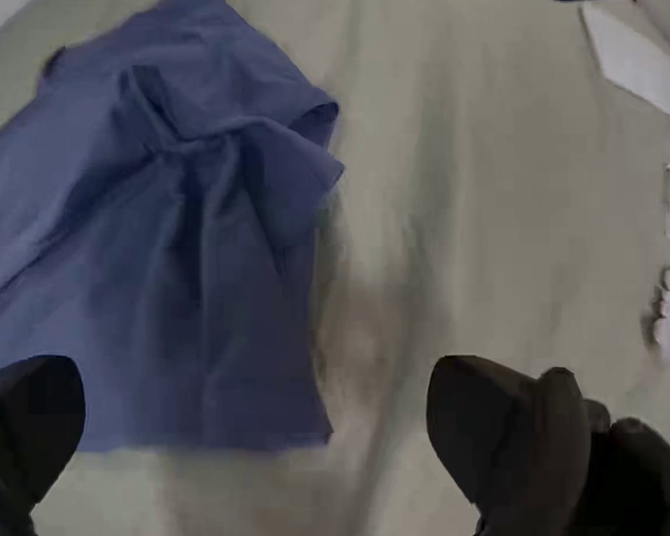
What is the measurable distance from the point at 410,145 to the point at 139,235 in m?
0.17

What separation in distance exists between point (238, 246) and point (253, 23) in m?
0.17

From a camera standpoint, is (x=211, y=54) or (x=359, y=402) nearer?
(x=359, y=402)

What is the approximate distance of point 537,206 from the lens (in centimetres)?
14.4

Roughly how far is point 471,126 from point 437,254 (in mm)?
72

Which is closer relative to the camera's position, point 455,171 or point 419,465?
point 419,465

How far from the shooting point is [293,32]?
0.19 metres

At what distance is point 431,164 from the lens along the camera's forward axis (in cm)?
15.4

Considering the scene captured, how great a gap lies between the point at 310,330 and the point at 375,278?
0.04m

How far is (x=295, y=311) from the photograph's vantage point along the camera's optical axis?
6.13 inches

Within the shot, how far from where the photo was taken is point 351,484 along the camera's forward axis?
0.12 m

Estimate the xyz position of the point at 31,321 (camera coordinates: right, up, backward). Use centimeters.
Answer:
(-21.7, -5.2, -17.2)

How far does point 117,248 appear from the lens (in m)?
0.18

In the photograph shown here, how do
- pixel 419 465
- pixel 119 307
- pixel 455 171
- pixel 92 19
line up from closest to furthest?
1. pixel 419 465
2. pixel 455 171
3. pixel 119 307
4. pixel 92 19

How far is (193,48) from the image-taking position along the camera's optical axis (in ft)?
0.59

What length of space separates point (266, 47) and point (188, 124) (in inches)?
2.98

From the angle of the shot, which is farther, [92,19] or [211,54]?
[92,19]

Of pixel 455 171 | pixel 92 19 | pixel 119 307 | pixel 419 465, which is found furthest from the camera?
pixel 92 19

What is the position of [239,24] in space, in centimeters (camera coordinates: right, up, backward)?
(-6.0, 17.4, -18.6)

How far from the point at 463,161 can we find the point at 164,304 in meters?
0.18

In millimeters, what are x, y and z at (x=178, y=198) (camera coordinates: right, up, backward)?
(-92, 40, -177)

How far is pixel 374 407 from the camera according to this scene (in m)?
0.13

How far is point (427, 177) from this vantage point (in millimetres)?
153
